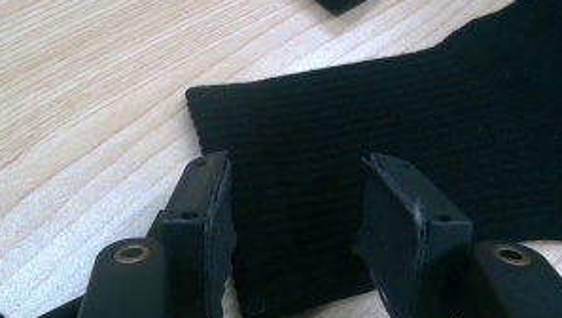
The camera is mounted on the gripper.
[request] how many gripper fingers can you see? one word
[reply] two
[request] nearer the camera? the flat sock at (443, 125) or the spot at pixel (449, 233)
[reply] The spot at pixel (449, 233)
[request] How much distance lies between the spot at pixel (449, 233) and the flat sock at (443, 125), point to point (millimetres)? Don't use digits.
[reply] Sixty-one millimetres
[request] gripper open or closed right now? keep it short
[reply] open
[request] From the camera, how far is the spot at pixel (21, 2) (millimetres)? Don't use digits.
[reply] One hundred fifty-five millimetres
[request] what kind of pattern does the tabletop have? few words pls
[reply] light wood grain
